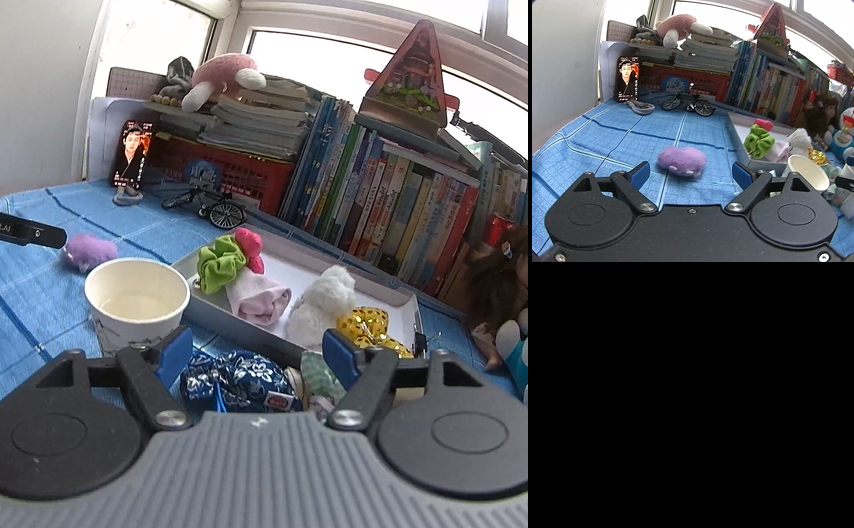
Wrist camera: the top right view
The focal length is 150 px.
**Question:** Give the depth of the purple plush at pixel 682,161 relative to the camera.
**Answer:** about 0.219 metres

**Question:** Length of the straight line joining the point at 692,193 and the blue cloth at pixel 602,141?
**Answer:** about 0.202 metres

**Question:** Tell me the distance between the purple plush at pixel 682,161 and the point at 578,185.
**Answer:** about 0.162 metres

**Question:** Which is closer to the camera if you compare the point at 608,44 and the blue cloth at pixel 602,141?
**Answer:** the blue cloth at pixel 602,141

